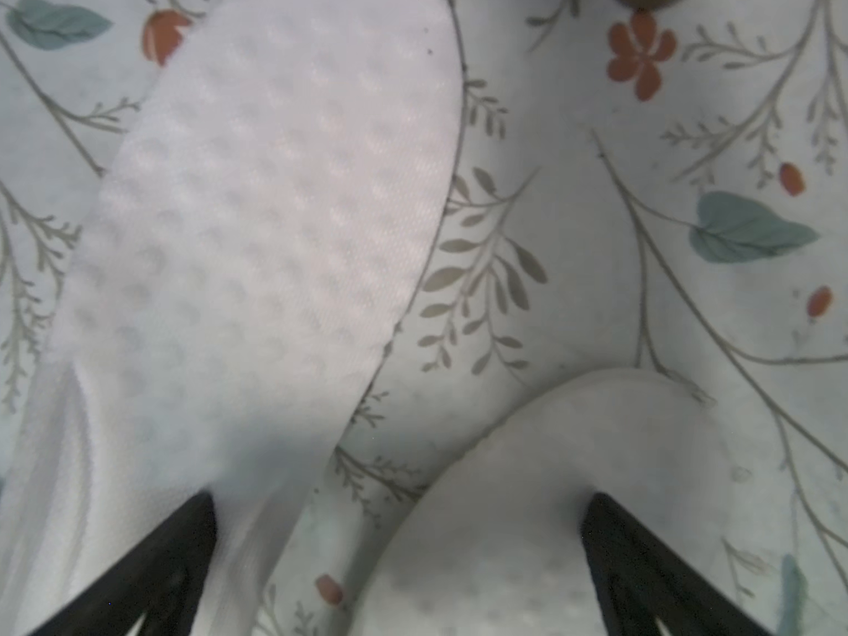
Say how far the tool tip is from the large white textured insole at (261, 229).
Approximately 2.9 inches.
